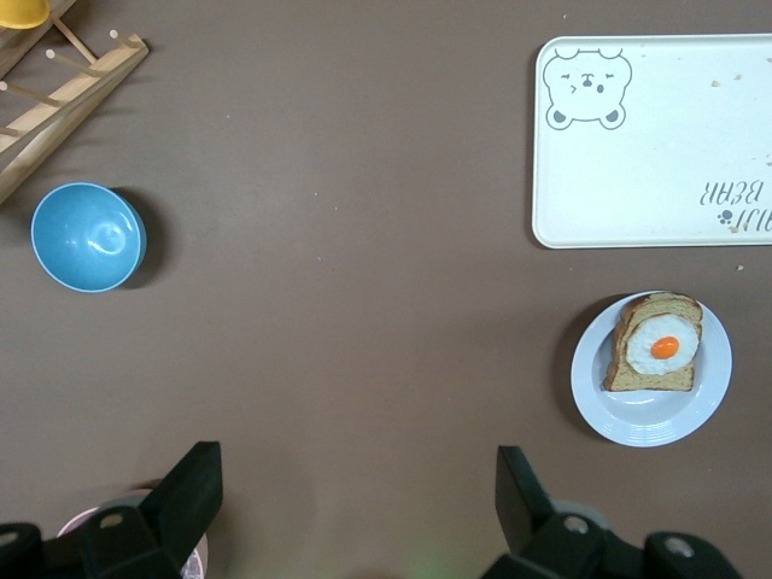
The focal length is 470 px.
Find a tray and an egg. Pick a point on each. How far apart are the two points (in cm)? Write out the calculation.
Tray: at (653, 147), depth ≈ 61.7 cm
Egg: at (664, 343), depth ≈ 60.5 cm
Offset across the image ≈ 25.9 cm
Depth offset = 61.7 − 60.5 = 1.2 cm
Distance = √(offset across the image² + depth offset²) = √(25.9² + 1.2²) = 25.9 cm
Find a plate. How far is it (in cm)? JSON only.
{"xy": [644, 416], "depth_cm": 65.3}
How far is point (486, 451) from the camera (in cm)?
68.0
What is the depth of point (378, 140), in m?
0.611
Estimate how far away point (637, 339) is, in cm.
60.9
